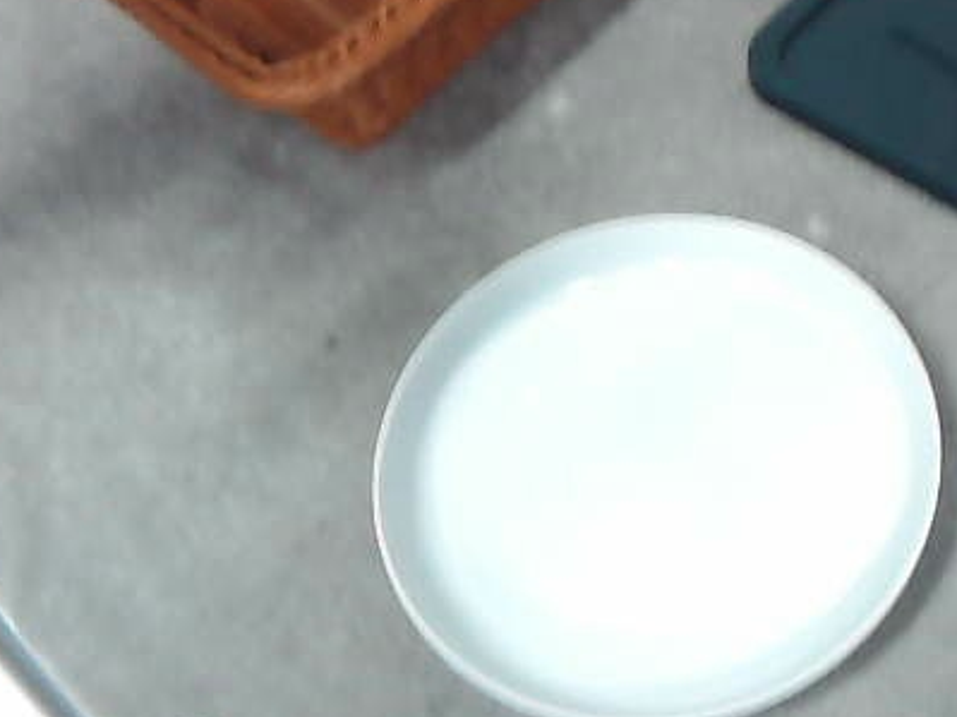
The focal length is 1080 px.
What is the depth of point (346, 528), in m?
0.382
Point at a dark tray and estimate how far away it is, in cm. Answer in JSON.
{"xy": [910, 51], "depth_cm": 42.3}
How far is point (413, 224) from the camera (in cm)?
43.6
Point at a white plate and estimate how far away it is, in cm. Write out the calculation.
Pixel: (660, 447)
Opposite edges: (375, 474), (939, 474)
Size in the image = 939 - 375 = 564 px
Actual size ≈ 18.5 cm
Depth = focal length × actual size / size in the image = 1080 × 18.5 / 564 = 35.4 cm
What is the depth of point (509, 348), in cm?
39.5
